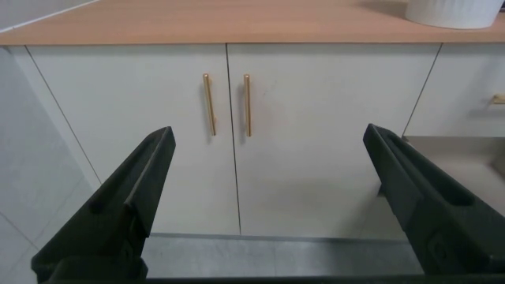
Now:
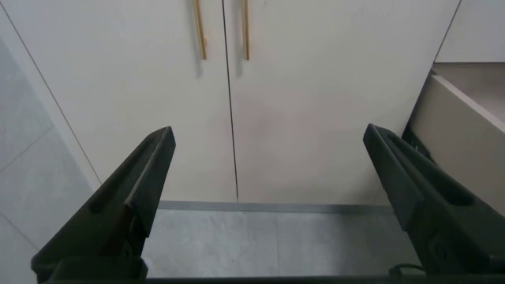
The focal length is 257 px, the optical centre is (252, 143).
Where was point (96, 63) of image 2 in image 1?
[123, 133]
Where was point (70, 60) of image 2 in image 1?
[101, 130]
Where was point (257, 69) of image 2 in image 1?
[257, 139]
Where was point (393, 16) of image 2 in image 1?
[369, 104]
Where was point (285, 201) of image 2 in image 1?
[281, 234]
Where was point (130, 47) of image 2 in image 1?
[152, 123]
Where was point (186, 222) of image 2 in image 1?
[194, 250]
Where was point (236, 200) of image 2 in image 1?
[239, 233]
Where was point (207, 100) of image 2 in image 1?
[215, 160]
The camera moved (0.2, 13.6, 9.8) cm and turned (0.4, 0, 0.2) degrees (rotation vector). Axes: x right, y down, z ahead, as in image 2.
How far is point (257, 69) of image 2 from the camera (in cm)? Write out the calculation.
In image 1: (257, 139)
Lens distortion: small
Without the rotation = (257, 139) rotated by (-0.4, 0, -0.2) degrees = (257, 141)
Parallax in y = 141 - 69 = 72 px
Pixels from centre = 141 - 143 = -2 px
Depth = (focal length * move down - pixels from centre * move ahead) / parallax = (257 * 13.6 - (-2) * 9.8) / 72 = (3495.2 - (-19.6)) / 72 = 3514.8 / 72 = 48.8 cm
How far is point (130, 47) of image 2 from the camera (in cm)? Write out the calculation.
In image 1: (152, 123)
Lens distortion: small
Without the rotation = (152, 123) rotated by (-0.4, 0, -0.2) degrees = (152, 125)
Parallax in y = 125 - 47 = 78 px
Pixels from centre = 125 - 143 = -18 px
Depth = (focal length * move down - pixels from centre * move ahead) / parallax = (257 * 13.6 - (-18) * 9.8) / 78 = (3495.2 - (-176.4)) / 78 = 3671.6 / 78 = 47.1 cm
